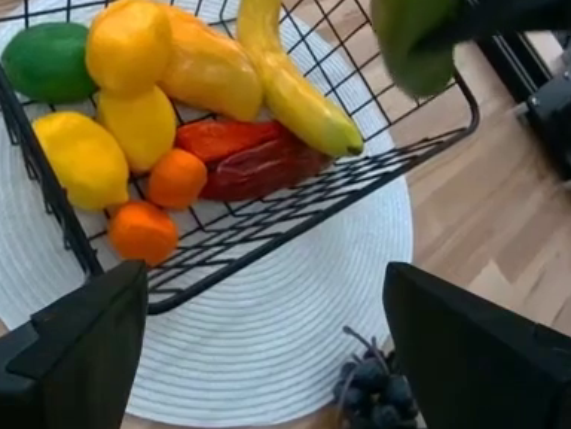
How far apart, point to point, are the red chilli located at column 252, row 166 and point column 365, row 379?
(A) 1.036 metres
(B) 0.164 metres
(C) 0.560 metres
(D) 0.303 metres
B
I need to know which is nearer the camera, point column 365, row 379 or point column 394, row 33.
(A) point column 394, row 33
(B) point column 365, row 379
A
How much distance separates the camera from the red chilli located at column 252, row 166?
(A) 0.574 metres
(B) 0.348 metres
B
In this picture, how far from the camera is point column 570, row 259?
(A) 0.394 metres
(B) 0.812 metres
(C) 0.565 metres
C
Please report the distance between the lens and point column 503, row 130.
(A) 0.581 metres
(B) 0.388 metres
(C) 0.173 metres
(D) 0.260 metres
A
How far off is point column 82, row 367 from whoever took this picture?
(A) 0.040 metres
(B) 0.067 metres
B
